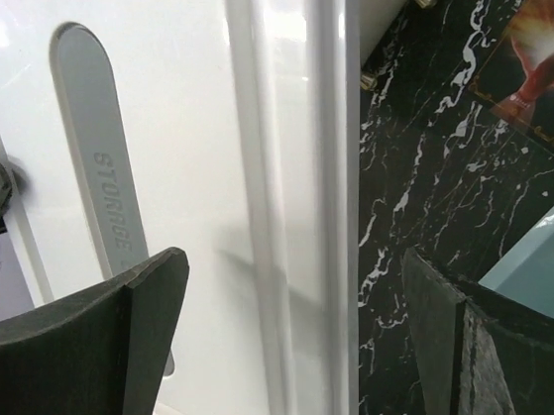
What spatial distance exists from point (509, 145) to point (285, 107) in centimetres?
36.0

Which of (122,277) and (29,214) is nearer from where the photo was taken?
(122,277)

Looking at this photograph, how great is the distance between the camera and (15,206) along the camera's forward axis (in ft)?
0.80

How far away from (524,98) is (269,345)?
1.182 feet

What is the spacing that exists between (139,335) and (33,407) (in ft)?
0.13

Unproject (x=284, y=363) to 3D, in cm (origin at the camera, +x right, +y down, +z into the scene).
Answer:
(0.4, 6.3, 17.4)

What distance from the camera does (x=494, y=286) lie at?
25.1cm

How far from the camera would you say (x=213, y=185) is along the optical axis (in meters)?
0.16

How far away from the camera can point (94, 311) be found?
0.09 metres

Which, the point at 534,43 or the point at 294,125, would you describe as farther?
the point at 534,43

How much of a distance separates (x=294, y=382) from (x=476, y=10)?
1.543 feet

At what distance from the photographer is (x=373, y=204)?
553 millimetres

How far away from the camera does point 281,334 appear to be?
0.17 m

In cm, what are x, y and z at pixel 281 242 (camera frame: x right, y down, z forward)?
(0.2, 1.2, 15.0)

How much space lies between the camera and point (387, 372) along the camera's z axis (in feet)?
1.60

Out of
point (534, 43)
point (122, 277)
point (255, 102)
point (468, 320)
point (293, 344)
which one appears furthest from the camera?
point (534, 43)

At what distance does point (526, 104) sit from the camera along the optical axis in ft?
1.27

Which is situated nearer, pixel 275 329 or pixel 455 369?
pixel 455 369

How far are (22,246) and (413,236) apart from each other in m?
0.38

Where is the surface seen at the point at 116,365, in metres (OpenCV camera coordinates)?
(-0.036, 0.035, 0.099)

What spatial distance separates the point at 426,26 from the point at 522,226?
0.29 metres

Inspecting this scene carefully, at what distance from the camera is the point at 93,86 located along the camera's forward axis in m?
0.18

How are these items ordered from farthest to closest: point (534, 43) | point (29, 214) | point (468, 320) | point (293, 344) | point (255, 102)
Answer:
point (534, 43) → point (29, 214) → point (293, 344) → point (255, 102) → point (468, 320)
